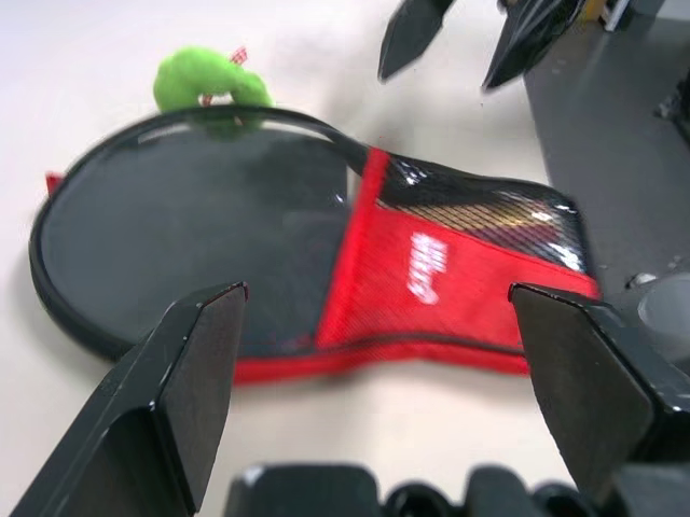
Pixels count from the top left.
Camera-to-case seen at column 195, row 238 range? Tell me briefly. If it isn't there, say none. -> I'd say 20.5 cm.
